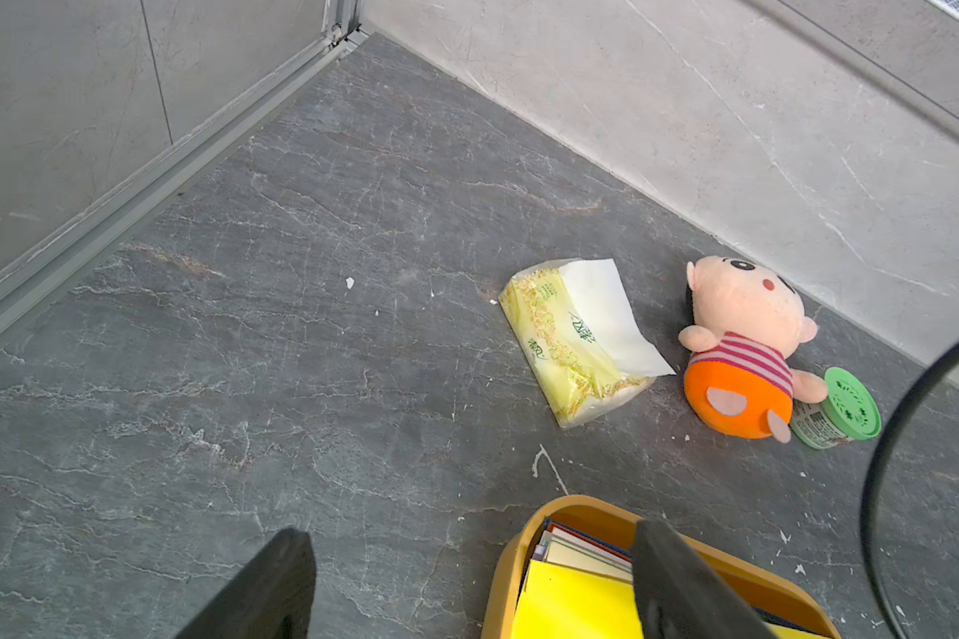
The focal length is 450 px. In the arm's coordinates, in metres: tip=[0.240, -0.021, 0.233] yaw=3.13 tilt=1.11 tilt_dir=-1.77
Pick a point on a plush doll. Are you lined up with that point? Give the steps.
Plush doll: at (750, 326)
Where the gripper would land if it went straight down: (341, 606)
Error right in the image ≈ 0.329 m
Error up in the image ≈ 0.205 m
Image right, in the arm's axes = (cos(yaw), sin(yaw)) = (cos(3.13), sin(3.13)) = (-1.000, 0.012)
Image up, in the arm's axes = (-sin(yaw), cos(yaw)) = (-0.012, -1.000)
Move = error right × image right + error up × image up = 0.329 × (-1.000, 0.012) + 0.205 × (-0.012, -1.000) = (-0.331, -0.201) m
Target = tip + move = (0.240, -0.021) + (-0.331, -0.201) = (-0.091, -0.222) m
Distance to move = √((-0.331)² + (-0.201)²) = 0.387 m
Lined up (within 0.02 m)? 0.387 ≥ 0.02, so no
